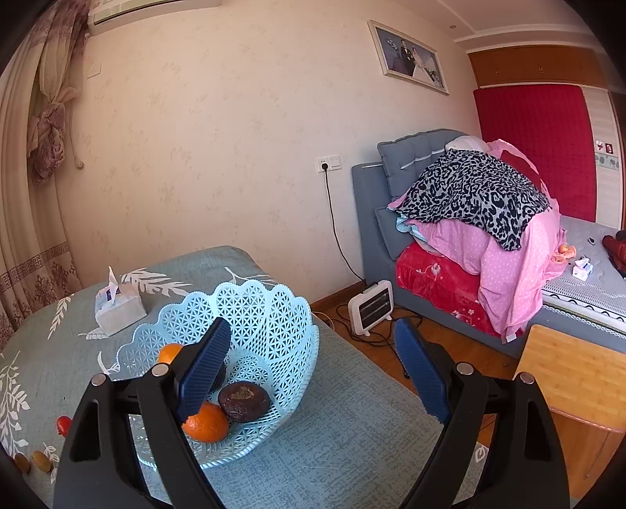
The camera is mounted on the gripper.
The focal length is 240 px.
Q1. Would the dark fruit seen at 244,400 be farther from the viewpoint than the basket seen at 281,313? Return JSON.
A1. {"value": false}

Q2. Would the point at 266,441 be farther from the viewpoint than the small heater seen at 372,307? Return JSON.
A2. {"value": false}

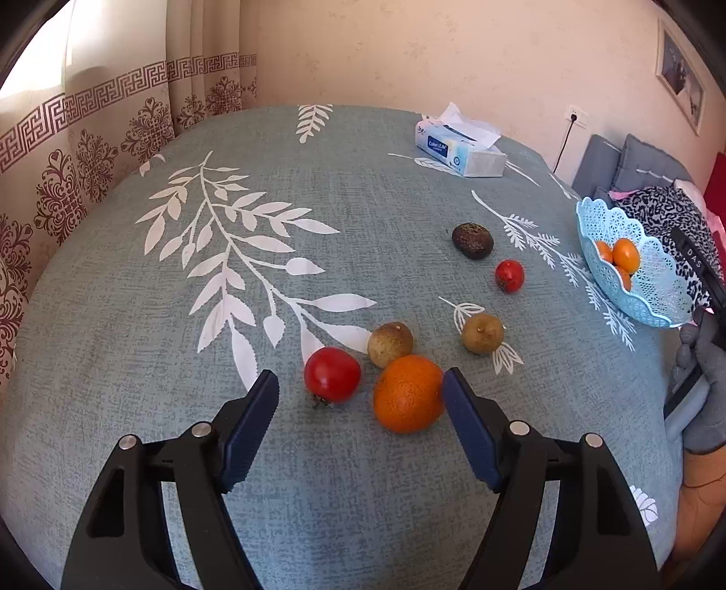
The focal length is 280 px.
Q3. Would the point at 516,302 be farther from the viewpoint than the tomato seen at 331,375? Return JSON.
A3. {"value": true}

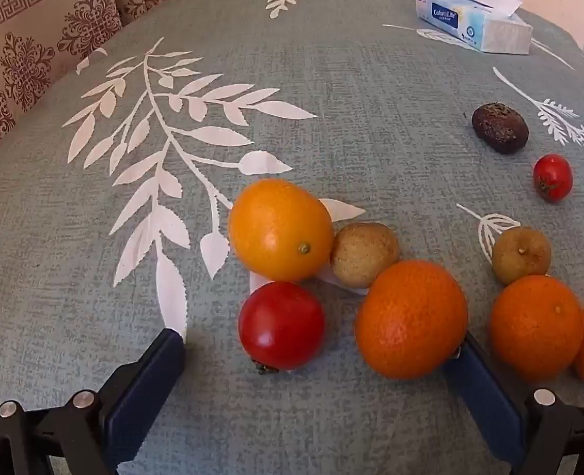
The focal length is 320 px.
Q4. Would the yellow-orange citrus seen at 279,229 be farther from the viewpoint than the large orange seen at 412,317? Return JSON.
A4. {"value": true}

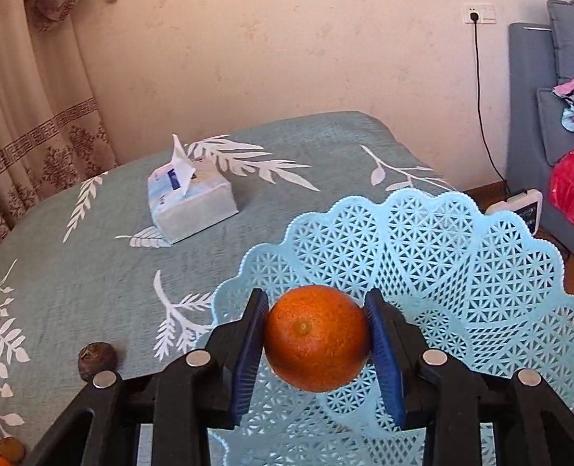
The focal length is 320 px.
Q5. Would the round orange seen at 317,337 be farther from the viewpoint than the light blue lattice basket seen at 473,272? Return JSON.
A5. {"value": false}

